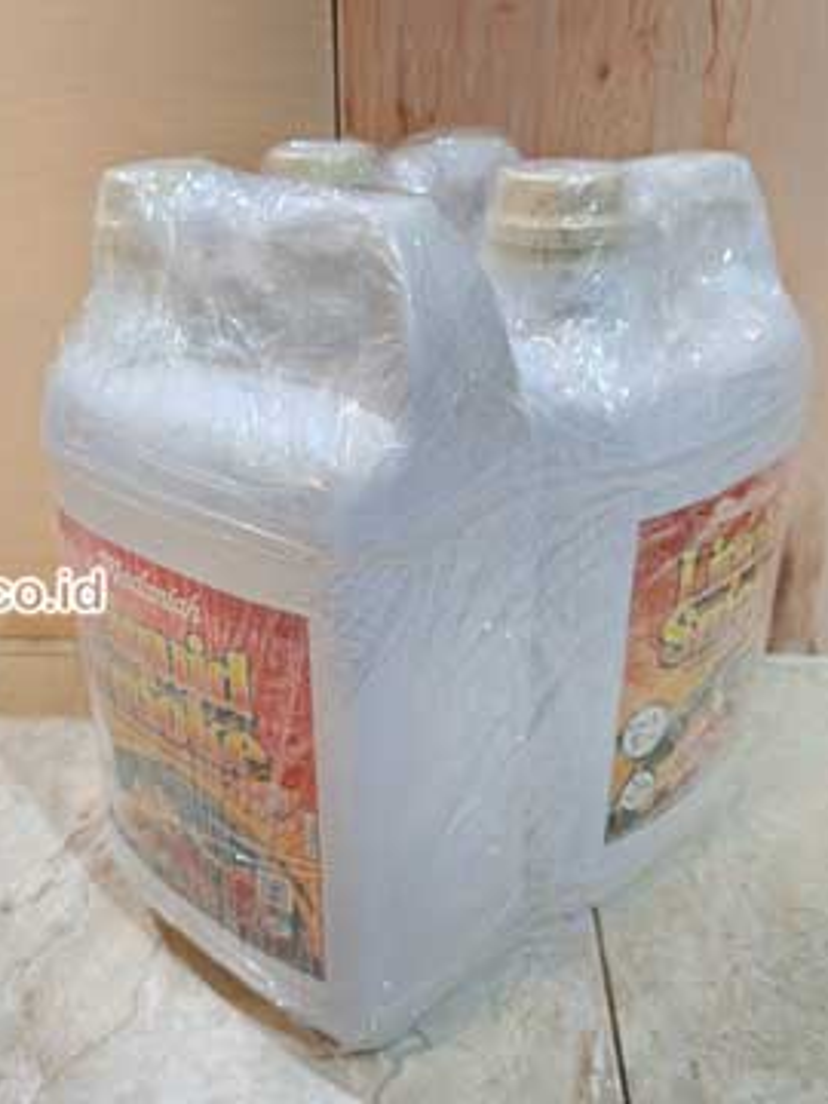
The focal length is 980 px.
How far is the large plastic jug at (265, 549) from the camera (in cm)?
40.8
